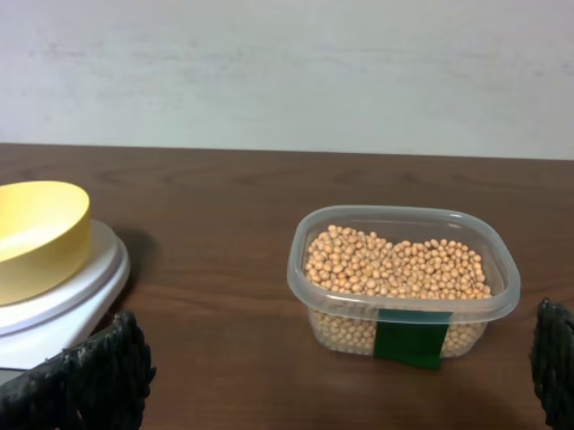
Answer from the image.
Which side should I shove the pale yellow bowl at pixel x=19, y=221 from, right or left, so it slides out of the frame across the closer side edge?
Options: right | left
right
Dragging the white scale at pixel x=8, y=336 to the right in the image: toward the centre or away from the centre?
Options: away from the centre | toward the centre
toward the centre
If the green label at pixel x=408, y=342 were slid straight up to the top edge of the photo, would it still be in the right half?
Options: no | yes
yes
